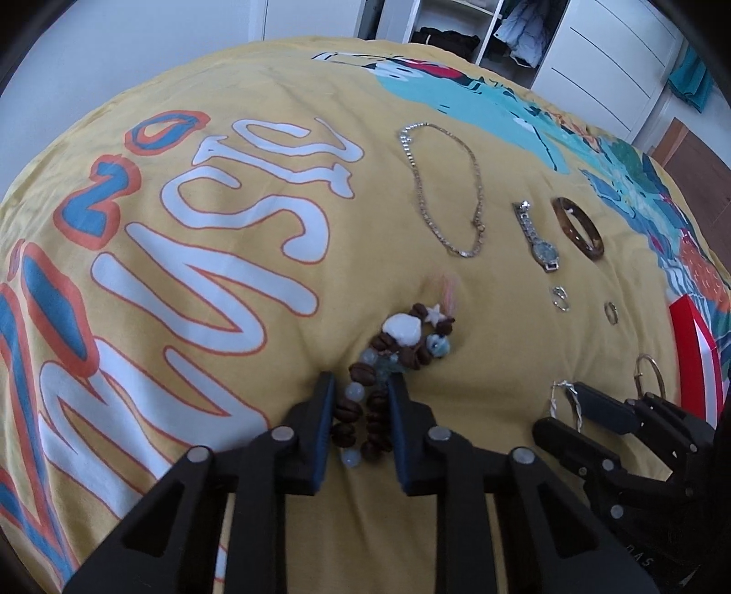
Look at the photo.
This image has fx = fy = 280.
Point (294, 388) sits 9.4 centimeters from the camera.
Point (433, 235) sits 15.6 centimeters from the camera.
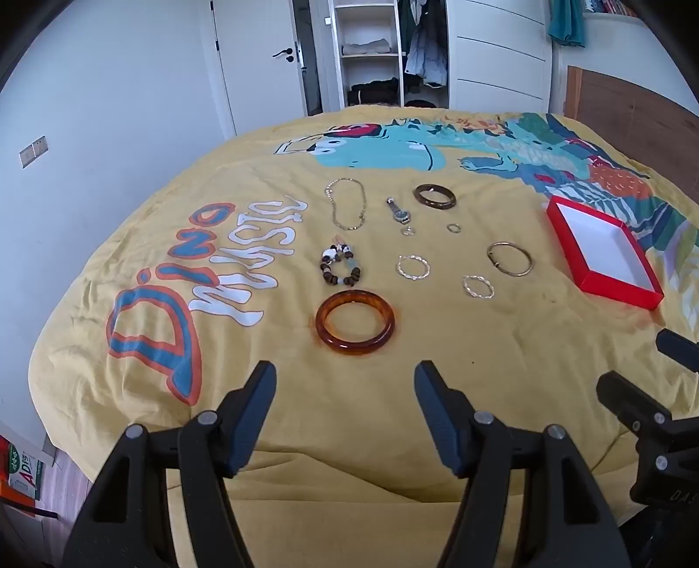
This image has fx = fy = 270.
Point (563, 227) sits 30.9 centimeters from the camera.
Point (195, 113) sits 151.3 centimeters from the camera.
